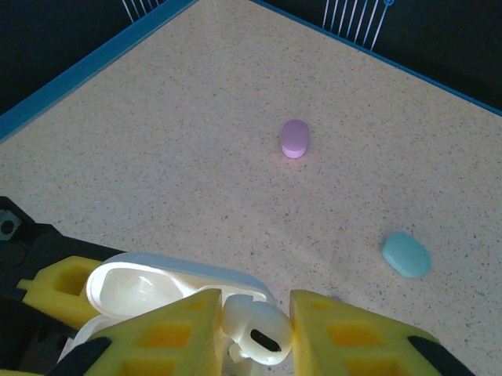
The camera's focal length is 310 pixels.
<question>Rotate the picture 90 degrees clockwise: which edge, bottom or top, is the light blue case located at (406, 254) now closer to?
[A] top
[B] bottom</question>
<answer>[B] bottom</answer>
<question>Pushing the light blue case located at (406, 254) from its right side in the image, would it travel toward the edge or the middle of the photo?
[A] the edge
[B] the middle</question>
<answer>[B] the middle</answer>
